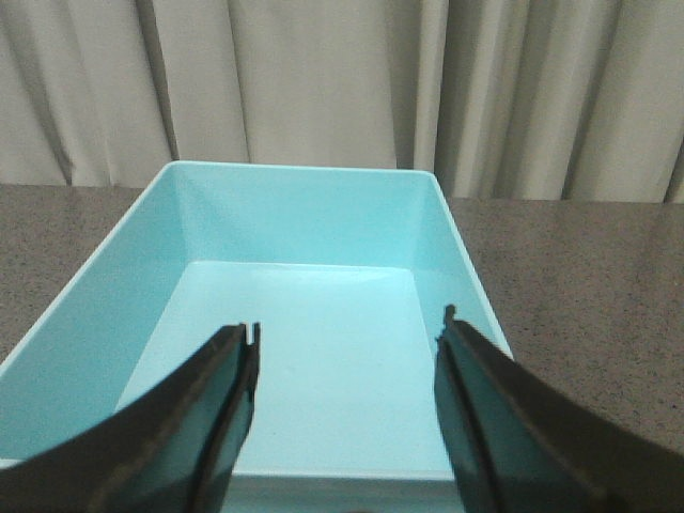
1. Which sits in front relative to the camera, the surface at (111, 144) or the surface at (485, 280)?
The surface at (485, 280).
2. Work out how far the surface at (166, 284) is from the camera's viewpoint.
Approximately 444 millimetres.
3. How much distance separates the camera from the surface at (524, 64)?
Approximately 644 millimetres.
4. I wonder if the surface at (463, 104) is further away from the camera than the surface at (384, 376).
Yes.
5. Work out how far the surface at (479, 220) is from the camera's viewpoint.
Approximately 614 millimetres.
